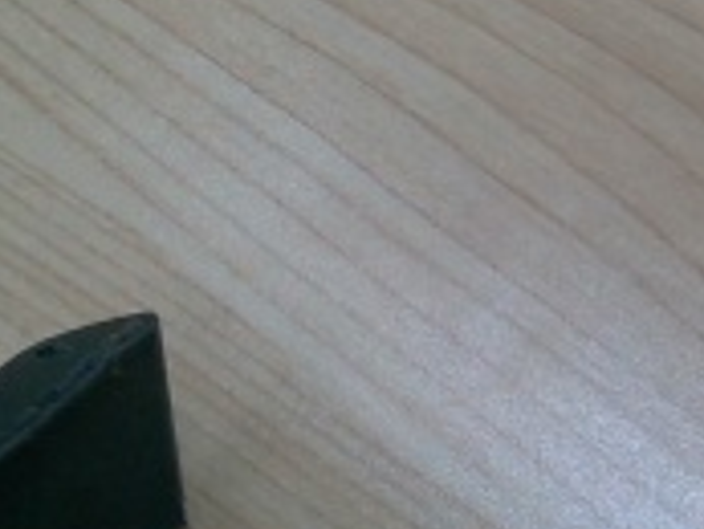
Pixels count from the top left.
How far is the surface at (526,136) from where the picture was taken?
Close to 116 mm.

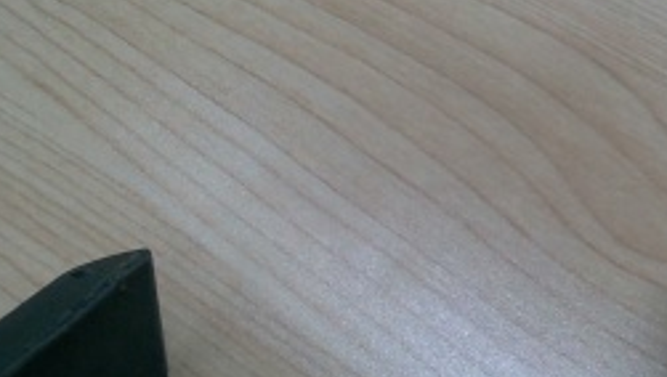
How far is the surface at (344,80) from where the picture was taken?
Close to 127 mm.

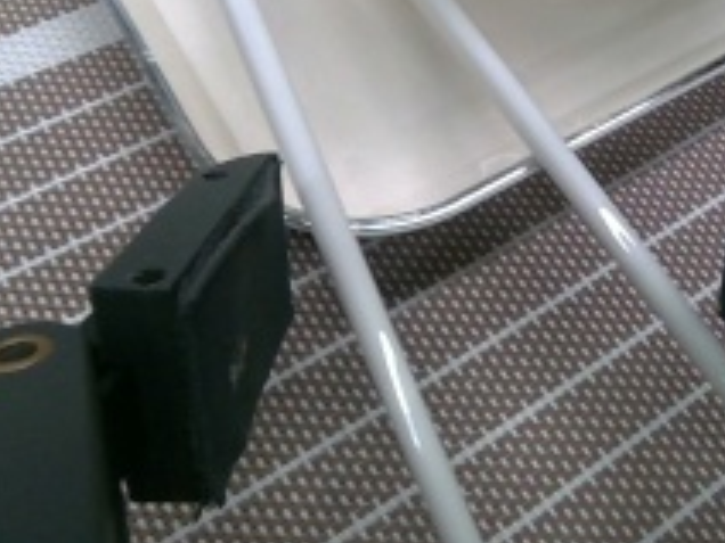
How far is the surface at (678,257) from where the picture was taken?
Close to 127 mm.

